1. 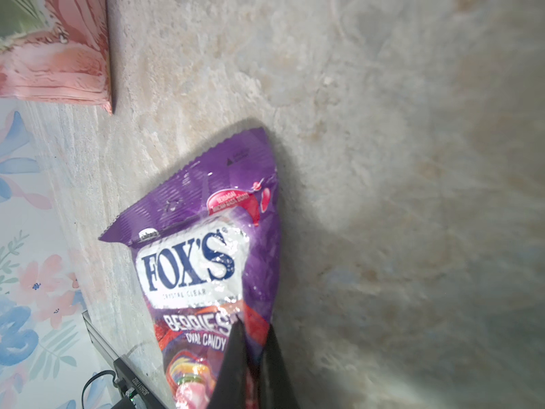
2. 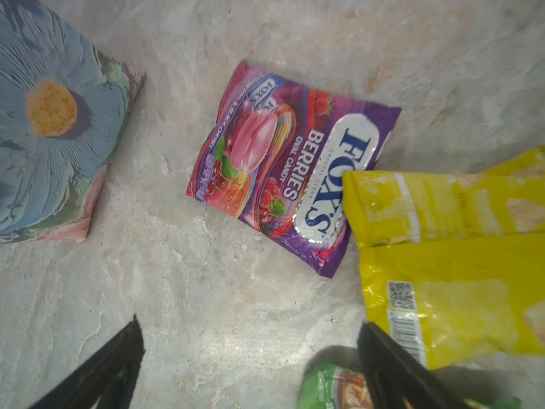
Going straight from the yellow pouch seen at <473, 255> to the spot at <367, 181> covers 7.0cm.
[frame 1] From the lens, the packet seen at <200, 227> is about 10.4cm away.
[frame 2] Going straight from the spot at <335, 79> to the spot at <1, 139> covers 24.4cm.
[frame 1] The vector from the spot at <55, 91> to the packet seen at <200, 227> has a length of 11.8cm.
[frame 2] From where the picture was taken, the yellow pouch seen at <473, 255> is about 14.4cm away.
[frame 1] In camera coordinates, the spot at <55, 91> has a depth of 12.3cm.
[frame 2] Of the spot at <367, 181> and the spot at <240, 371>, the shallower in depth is the spot at <367, 181>.
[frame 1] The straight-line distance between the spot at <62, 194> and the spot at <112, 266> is 16.3cm.
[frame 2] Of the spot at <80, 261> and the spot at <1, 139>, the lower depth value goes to the spot at <1, 139>.
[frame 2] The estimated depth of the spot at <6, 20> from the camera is 11.5cm.
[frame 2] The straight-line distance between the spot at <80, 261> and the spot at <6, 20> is 23.4cm.
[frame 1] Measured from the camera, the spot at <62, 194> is 32.8cm away.
